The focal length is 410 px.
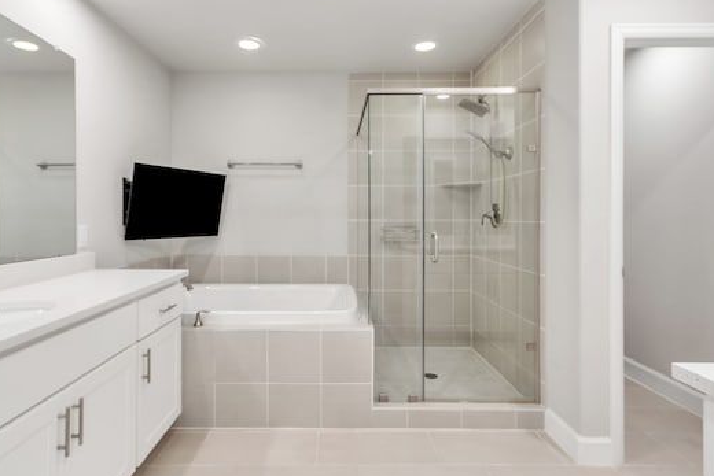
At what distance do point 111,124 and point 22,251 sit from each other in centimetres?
104

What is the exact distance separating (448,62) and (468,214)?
1.52 m

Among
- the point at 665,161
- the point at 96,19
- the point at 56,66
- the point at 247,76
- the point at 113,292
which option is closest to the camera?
the point at 113,292

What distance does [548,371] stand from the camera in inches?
92.0

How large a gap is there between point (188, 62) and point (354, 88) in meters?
1.37

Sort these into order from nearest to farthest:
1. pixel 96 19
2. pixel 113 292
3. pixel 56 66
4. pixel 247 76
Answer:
pixel 113 292 → pixel 56 66 → pixel 96 19 → pixel 247 76

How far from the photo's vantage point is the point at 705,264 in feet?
8.54

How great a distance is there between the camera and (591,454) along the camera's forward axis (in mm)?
2025

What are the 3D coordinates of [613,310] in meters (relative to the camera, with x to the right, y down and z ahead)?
(1.20, 0.34, 2.01)

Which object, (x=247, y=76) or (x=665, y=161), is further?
(x=247, y=76)

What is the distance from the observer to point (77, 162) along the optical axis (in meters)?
2.10

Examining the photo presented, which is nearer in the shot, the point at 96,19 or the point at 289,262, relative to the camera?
the point at 96,19

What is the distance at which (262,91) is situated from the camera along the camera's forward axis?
345cm

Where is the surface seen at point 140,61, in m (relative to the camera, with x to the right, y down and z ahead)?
(-1.56, -1.27, 2.84)

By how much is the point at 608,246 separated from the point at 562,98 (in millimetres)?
782

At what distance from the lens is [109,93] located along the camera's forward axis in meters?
2.41

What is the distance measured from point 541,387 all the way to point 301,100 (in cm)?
275

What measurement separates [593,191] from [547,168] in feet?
1.09

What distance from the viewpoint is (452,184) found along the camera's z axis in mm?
2506

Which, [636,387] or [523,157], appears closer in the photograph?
[523,157]

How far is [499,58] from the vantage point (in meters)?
2.97

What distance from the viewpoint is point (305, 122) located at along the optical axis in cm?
348

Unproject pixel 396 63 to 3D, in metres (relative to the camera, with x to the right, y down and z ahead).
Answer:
(0.31, -1.42, 3.32)
